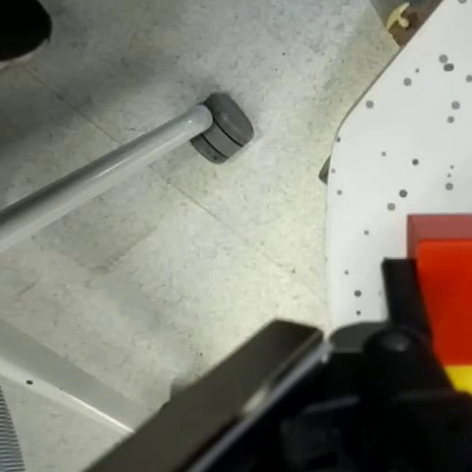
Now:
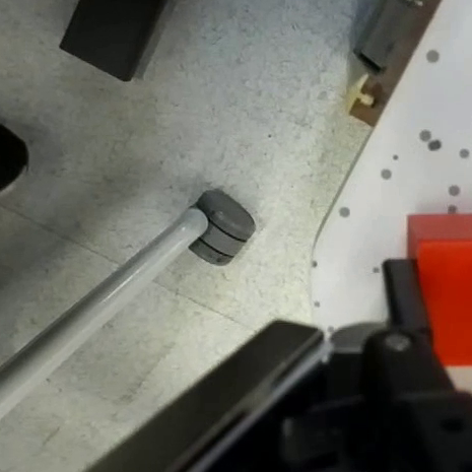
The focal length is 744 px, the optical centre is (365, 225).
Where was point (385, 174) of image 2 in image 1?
[407, 81]
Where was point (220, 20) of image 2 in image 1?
out of view
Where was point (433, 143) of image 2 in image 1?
[448, 66]
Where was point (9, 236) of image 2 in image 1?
[22, 96]
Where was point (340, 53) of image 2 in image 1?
out of view
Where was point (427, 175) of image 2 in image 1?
[439, 89]
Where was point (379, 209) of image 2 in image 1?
[396, 107]
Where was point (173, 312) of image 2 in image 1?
[161, 198]
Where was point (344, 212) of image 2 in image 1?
[370, 104]
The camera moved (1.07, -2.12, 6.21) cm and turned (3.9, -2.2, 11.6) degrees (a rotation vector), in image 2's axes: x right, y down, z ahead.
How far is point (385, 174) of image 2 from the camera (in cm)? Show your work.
In image 1: (407, 81)
Lens distortion: small
Corrected for the turn = (407, 81) rotated by (-3.9, 2.2, -11.6) degrees = (410, 124)
Parallax in y = 124 − 174 = -50 px
Pixels from centre = 124 − 225 = -101 px
Depth = (focal length × move down − pixels from centre × move ahead) ÷ parallax = (744 × (-2.12) − (-101) × 6.21) ÷ (-50) = (-1577.28 − (-627.21)) ÷ (-50) = -950.07 ÷ (-50) = 19.0 cm
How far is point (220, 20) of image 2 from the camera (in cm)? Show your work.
In image 1: out of view, so can't triangulate
Depth ≈ 72.5 cm
